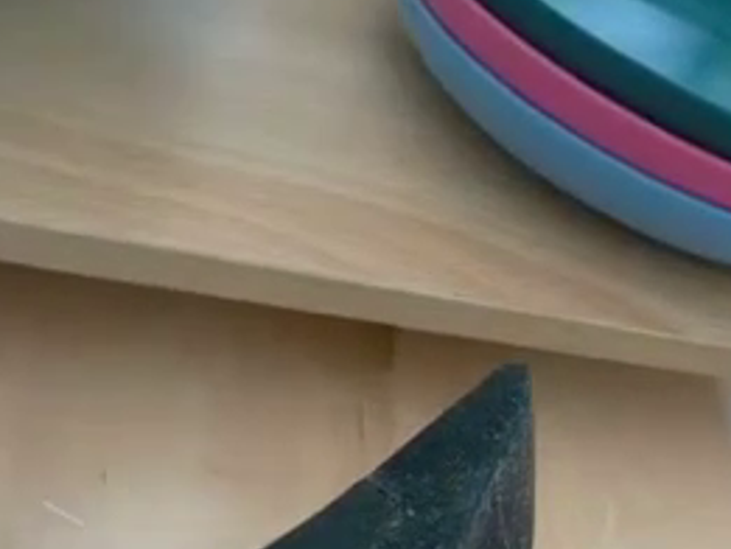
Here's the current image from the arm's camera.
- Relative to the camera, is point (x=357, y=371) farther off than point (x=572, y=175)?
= Yes.
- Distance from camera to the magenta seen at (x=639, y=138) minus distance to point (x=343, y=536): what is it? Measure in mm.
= 119
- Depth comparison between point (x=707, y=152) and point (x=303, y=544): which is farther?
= point (x=707, y=152)
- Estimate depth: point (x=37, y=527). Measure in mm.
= 195
